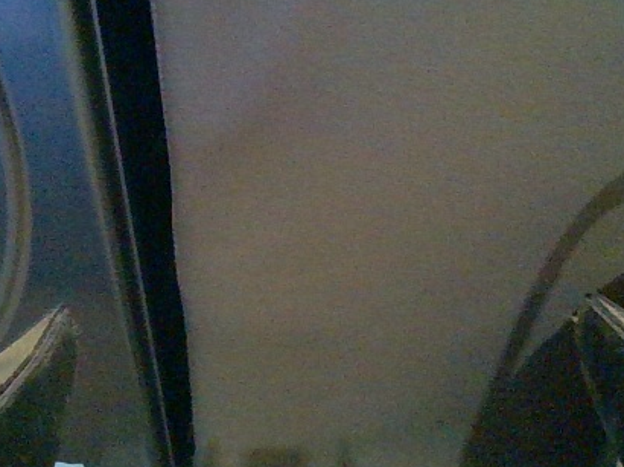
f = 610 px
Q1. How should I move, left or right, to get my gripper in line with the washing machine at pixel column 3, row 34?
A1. left

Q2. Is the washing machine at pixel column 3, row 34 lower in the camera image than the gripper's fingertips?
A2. no

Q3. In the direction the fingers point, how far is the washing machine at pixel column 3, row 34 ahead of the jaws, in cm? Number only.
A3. 20.6

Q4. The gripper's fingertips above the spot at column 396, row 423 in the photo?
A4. yes

